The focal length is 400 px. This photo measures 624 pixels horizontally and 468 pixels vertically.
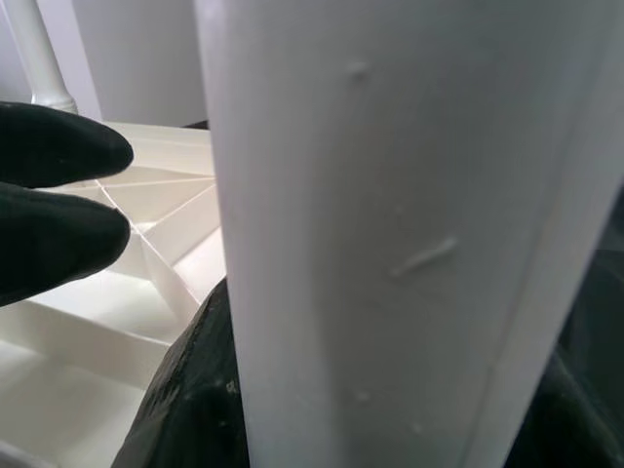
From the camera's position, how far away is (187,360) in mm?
61

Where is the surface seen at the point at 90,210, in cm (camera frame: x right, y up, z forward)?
(-5.4, 0.4, 9.6)

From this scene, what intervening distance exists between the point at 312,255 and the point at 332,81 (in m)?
0.022

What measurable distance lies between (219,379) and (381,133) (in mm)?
41

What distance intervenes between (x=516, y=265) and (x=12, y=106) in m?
0.152

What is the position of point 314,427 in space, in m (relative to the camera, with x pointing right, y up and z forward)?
(0.000, -0.029, 0.056)

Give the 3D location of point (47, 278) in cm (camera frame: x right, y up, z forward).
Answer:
(-6.0, -1.2, 8.8)

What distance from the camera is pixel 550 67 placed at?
0.041m

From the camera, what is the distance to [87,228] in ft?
0.311

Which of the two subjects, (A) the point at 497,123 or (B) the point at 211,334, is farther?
(B) the point at 211,334

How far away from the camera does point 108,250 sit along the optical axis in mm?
102

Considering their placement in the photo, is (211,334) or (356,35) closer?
(356,35)

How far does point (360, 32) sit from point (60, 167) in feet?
0.435

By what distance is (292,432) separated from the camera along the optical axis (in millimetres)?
57

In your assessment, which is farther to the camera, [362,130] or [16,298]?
[16,298]

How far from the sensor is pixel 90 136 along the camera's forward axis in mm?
139

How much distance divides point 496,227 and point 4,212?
91 millimetres

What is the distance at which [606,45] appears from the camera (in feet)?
0.135

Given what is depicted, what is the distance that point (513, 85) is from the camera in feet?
0.136

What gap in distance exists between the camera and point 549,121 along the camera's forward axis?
0.043 metres

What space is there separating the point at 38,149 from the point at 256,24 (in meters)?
0.122
